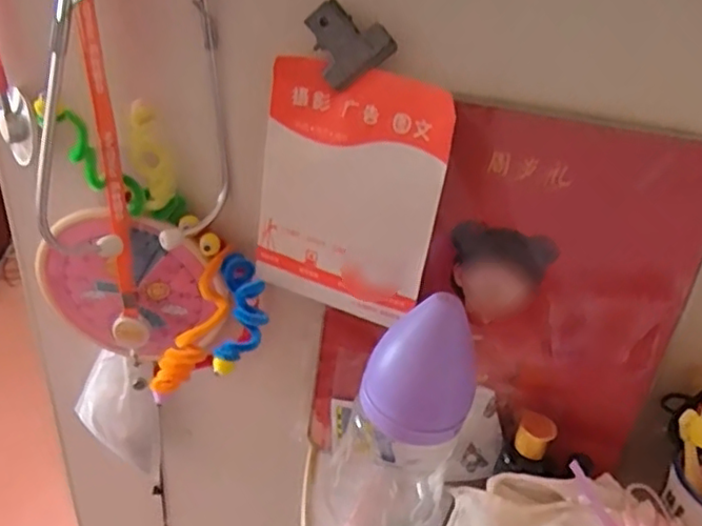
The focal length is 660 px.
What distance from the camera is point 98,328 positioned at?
0.474 metres

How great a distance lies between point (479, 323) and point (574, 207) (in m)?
0.087

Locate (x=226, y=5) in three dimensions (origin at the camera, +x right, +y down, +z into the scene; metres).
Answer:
(-0.067, -0.138, 0.355)

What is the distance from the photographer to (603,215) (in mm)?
348

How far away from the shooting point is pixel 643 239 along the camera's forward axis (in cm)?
34.8

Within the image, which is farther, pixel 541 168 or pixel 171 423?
pixel 171 423

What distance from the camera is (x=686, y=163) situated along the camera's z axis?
326 millimetres

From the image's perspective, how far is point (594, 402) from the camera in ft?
1.289

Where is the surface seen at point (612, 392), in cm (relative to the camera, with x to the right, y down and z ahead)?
(15.3, 7.6, 38.8)

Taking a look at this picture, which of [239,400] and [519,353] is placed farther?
[239,400]

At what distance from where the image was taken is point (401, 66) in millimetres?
341

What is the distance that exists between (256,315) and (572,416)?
0.200 m

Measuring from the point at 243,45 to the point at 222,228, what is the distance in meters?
0.113

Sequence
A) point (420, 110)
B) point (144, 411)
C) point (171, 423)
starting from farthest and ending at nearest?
point (171, 423) → point (144, 411) → point (420, 110)

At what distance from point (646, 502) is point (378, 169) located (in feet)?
0.779

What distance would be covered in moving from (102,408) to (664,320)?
1.287 feet

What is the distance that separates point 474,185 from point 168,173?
0.180m

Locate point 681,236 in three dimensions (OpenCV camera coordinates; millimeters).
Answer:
(170, -14, 342)

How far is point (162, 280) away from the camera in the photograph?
0.442 meters

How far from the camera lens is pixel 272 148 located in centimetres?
37.5

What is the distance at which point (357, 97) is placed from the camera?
346 mm

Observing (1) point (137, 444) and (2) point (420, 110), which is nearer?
(2) point (420, 110)

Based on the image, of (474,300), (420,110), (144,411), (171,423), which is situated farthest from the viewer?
(171,423)
